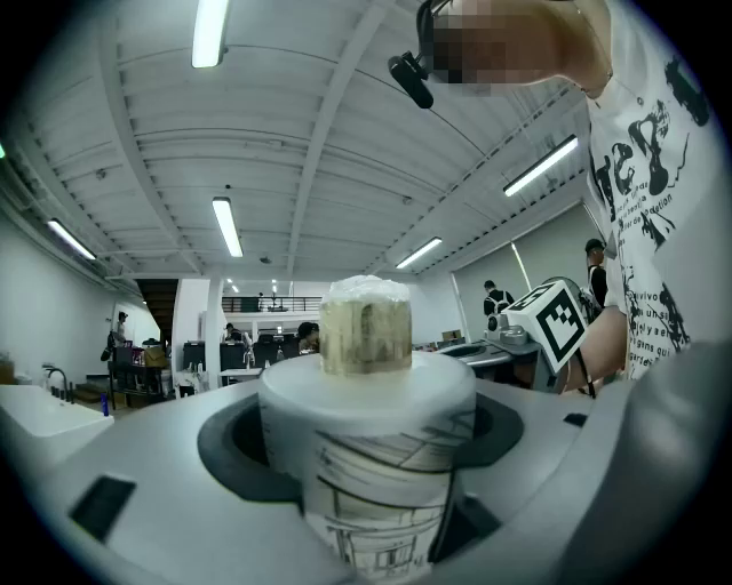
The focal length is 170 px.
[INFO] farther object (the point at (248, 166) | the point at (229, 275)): the point at (229, 275)
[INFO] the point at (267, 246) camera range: 2.98 m
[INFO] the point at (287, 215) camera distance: 2.34 m
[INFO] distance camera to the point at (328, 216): 2.57 m
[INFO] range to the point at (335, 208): 2.42 m
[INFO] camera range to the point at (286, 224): 2.53 m
